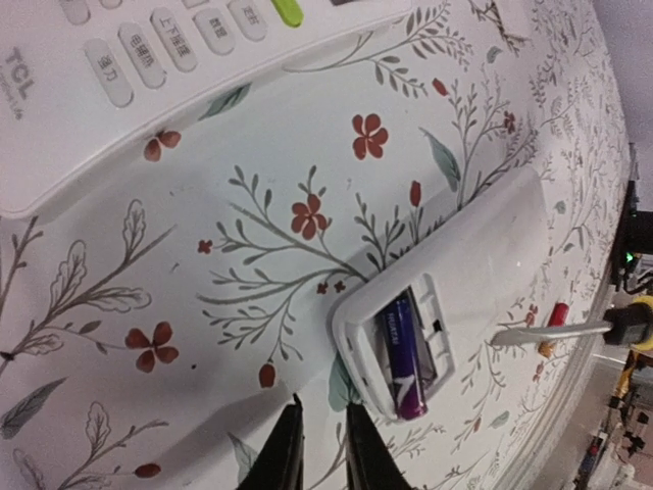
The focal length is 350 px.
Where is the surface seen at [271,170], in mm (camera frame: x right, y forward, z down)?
(-15, 96, -20)

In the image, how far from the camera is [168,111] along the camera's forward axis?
6.5 cm

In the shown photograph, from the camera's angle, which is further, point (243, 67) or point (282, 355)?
point (282, 355)

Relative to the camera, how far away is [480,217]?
12.5cm

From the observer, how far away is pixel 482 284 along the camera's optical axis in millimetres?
125

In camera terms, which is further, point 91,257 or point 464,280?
point 464,280

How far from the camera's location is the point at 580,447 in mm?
416

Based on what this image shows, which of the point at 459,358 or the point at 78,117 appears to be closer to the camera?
the point at 78,117

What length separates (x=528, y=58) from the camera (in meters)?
0.180

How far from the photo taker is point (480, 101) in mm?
148

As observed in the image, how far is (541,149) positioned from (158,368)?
232 mm

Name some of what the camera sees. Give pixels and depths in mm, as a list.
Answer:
- face-down remote [464,260]: 119 mm

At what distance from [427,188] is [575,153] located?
0.205 metres

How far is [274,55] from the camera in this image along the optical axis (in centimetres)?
7.7

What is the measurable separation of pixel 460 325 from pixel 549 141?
0.162m

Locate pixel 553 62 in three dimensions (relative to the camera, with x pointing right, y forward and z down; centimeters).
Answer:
(17.9, 20.6, -13.9)

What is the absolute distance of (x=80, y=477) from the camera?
6.8 centimetres
